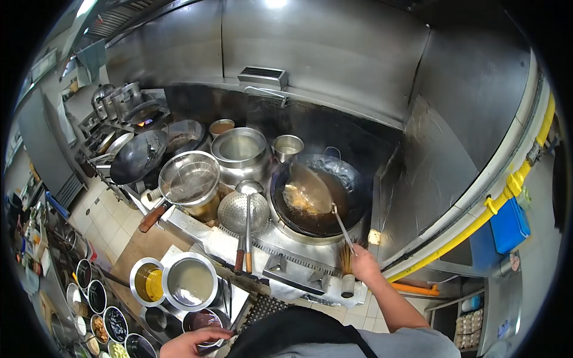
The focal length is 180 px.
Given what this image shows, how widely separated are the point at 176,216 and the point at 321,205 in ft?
2.156

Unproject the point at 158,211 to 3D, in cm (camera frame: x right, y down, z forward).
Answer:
(-47.1, 9.1, 55.2)

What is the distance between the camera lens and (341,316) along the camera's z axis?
110.8 cm

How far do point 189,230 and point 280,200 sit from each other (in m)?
0.430

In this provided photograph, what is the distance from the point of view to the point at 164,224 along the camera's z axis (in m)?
0.910

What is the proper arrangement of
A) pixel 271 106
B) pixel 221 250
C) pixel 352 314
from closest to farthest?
pixel 221 250, pixel 271 106, pixel 352 314

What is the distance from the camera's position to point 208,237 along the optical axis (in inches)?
27.53

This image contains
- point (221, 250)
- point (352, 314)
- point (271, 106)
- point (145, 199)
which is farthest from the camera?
point (352, 314)

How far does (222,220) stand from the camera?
2.577 feet

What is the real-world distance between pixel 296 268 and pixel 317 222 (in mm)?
212

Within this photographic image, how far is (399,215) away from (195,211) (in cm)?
85.8

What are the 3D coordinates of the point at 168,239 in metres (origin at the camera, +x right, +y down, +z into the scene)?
(-1.063, 0.479, 1.345)

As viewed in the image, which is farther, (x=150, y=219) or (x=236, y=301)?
(x=236, y=301)

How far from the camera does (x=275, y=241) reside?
80.2 cm

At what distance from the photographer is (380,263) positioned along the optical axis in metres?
0.659

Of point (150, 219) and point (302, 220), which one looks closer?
point (150, 219)

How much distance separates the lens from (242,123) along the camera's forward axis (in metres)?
1.092

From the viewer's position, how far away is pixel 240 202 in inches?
34.51

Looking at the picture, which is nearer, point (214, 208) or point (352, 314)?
point (214, 208)

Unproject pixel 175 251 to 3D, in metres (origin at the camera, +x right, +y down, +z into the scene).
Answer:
(-0.663, 0.388, 0.902)

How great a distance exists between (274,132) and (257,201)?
450 millimetres

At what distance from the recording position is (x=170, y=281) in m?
0.630

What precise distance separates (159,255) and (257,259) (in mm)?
1160
